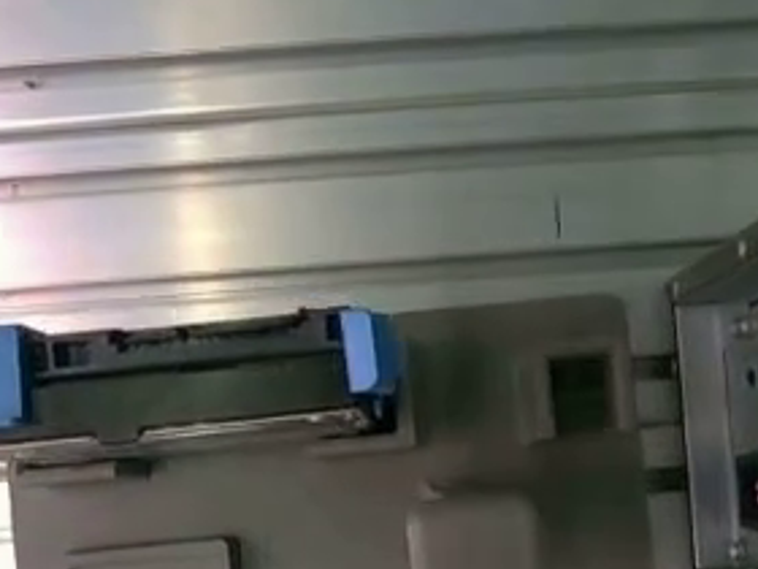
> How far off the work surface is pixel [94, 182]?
It's 0.000 metres up.
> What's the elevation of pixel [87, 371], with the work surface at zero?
Its height is 0.156 metres.
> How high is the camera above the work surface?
The camera is at 0.378 metres.
